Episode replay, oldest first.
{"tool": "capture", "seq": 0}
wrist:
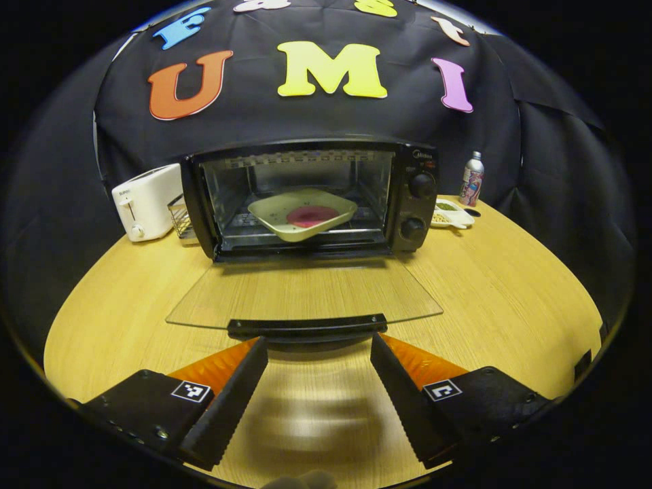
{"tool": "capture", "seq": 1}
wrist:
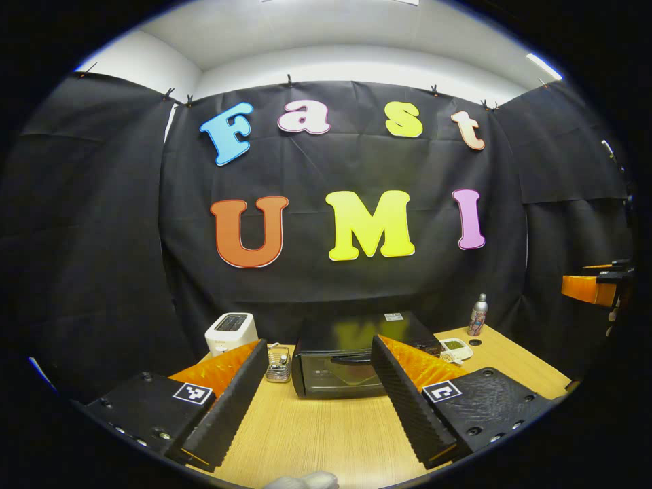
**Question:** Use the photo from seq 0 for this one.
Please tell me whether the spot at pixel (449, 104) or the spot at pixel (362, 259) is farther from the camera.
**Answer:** the spot at pixel (449, 104)

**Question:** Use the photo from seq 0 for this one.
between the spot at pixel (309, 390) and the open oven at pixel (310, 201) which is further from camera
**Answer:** the open oven at pixel (310, 201)

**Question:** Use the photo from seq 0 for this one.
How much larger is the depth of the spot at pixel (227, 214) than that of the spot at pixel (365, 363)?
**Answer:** 13.6 cm

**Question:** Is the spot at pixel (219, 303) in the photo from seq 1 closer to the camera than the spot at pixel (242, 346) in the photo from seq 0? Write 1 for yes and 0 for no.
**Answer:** 0

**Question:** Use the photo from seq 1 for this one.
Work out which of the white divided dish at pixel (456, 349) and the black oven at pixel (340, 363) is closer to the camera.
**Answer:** the black oven

